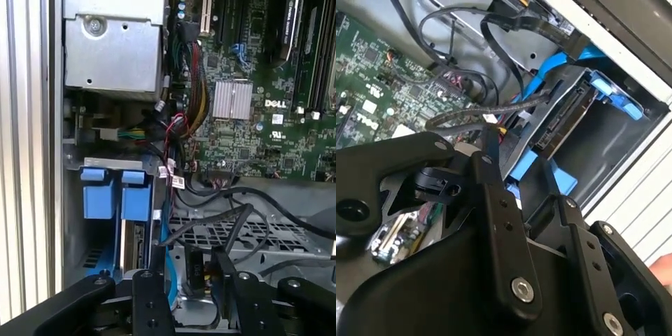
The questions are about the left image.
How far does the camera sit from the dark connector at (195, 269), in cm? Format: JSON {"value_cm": 15.8}
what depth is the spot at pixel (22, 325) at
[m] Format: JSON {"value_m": 0.078}
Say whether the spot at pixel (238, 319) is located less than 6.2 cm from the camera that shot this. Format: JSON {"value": false}
